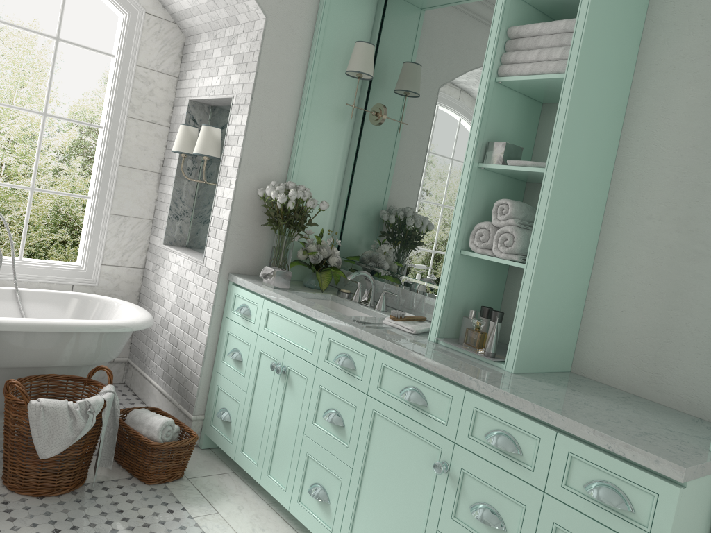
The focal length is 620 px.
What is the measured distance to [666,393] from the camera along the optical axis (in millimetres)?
2500

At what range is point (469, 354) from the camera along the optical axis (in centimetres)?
275

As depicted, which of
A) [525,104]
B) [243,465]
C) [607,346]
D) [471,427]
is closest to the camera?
[471,427]

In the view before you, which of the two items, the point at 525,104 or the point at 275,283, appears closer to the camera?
the point at 525,104

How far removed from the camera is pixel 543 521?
2.06m

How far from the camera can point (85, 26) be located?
8.92m

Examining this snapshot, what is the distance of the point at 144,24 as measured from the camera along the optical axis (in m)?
4.51

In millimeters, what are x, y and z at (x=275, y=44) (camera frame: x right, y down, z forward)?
(-503, -1228, 3856)

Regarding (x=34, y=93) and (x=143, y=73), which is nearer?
(x=143, y=73)

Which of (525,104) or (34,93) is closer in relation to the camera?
(525,104)

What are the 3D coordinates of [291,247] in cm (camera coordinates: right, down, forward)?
(-40, 4, 382)

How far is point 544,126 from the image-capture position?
3096 mm

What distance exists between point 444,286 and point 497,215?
414 millimetres

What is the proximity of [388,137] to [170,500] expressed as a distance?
2478 mm

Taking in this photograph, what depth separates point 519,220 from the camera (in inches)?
108

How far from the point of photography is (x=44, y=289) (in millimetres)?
4372

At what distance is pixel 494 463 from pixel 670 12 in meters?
2.05

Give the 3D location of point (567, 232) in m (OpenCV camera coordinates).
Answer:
(0.91, -0.03, 2.64)

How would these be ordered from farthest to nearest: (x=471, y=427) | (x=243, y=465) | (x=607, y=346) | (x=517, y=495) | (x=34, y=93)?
(x=34, y=93) > (x=243, y=465) > (x=607, y=346) > (x=471, y=427) > (x=517, y=495)

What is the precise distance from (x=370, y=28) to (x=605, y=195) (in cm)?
217

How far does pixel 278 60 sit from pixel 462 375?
241cm

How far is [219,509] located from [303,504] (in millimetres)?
498

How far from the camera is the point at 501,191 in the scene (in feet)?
9.92
